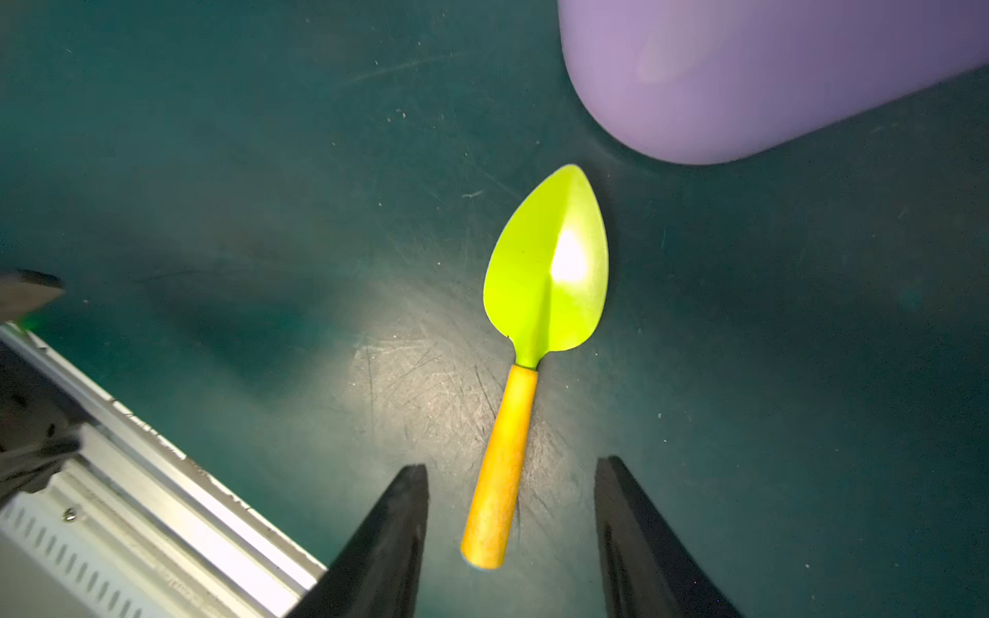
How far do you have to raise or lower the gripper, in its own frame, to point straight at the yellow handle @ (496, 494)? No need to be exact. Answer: 0.09 m down
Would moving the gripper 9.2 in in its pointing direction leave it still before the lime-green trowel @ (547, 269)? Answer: No
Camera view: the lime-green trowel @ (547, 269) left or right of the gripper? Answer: Right
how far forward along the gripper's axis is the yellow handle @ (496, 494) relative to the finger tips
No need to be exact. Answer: About 0.06 m
